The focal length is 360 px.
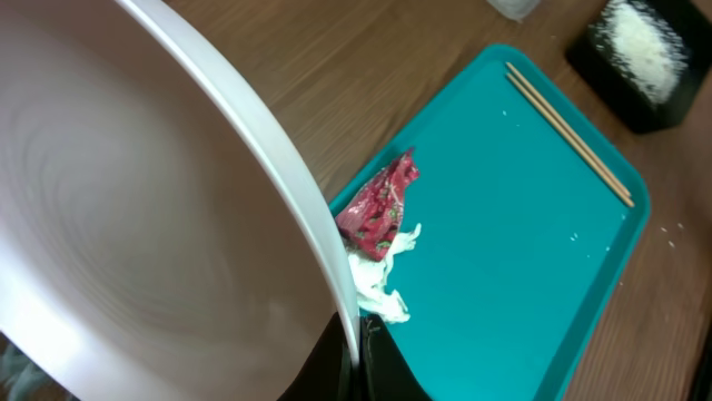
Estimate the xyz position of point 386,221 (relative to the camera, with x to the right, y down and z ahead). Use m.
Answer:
(0.027, 0.018, 0.335)

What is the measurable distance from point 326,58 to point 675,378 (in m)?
0.56

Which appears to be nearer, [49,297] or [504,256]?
[49,297]

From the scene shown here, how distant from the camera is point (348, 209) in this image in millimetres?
336

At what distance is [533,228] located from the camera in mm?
423

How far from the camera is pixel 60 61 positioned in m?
0.12

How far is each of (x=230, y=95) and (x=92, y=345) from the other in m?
0.17

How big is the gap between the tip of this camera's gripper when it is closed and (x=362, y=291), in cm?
22.1

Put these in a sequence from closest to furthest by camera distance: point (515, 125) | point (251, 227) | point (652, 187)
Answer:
point (251, 227), point (515, 125), point (652, 187)

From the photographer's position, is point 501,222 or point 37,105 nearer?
point 37,105

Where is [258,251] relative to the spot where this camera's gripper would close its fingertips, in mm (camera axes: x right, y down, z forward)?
(-35, -16, 35)

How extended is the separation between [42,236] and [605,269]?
0.53 m

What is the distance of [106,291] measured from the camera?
168 mm

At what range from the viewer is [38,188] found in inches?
5.92

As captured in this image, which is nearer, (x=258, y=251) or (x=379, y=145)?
(x=258, y=251)

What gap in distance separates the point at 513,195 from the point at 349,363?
1.321ft

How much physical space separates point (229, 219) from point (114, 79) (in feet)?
0.19

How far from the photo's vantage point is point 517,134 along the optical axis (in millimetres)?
453

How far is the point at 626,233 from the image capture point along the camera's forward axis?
1.514ft

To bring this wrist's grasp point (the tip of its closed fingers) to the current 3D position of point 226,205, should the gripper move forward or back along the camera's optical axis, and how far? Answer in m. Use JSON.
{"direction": "forward", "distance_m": 0.033}

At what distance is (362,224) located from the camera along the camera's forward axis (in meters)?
0.33

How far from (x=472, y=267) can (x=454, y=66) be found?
0.25m

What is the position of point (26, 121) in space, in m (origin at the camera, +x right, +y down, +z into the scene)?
(-0.123, -0.030, 0.133)

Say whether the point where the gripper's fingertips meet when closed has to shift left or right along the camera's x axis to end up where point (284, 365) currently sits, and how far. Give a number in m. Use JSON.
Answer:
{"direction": "left", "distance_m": 0.027}

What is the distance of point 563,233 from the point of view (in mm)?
435

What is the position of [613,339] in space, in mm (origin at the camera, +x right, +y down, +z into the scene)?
(301, 162, 420)

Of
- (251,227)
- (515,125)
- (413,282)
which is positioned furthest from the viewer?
(515,125)
